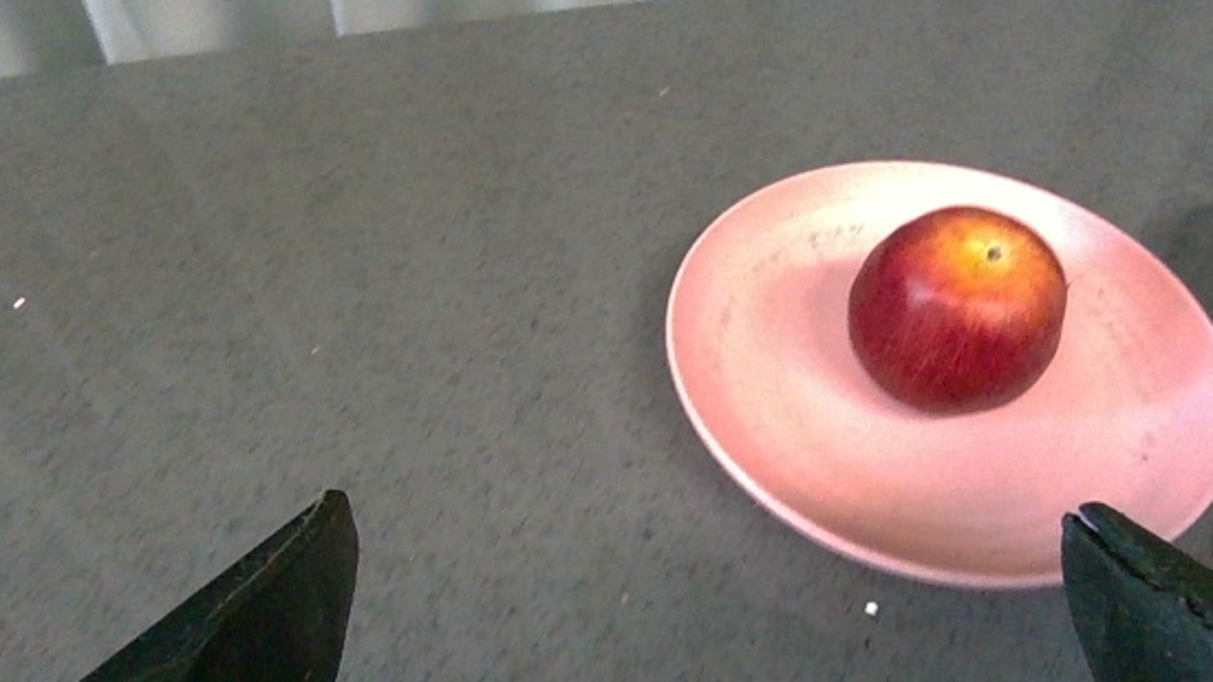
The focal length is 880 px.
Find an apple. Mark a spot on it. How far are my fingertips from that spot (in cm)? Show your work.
Where the fingertips would meet: pixel (697, 529), depth ~ 10.2 cm
Apple: pixel (958, 299), depth ~ 31.6 cm
Ahead = object depth - fingertip depth = 31.6 - 10.2 = 21.4 cm
Right of the fingertips ~ 11.3 cm
Down from the fingertips ~ -3.8 cm
Straight-line distance = sqrt(ahead**2 + right**2 + down**2) = sqrt(21.4**2 + 11.3**2 + (-3.8)**2) = 24.5 cm
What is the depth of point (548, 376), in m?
0.388
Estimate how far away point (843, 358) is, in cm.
38.6
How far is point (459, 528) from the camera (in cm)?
33.7
